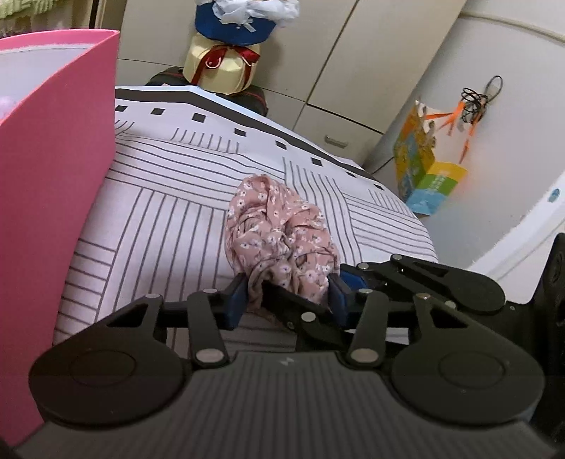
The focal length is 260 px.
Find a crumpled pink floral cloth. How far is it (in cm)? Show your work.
Location: (279, 244)
Edge pixels: (225, 245), (331, 236)
Apparent span = sqrt((331 - 225)**2 + (245 - 236)**2) = 106 px
Physical span ~ 6.4 cm
Distance = focal length * physical span / apparent span = 260 * 6.4 / 106 = 15.7 cm
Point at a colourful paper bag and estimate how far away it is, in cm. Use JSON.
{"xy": [427, 166], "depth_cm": 53.3}
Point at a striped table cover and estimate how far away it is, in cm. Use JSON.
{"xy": [159, 212], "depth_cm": 18.3}
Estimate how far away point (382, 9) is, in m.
0.595
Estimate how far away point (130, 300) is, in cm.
13.6
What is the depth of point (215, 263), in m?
0.177
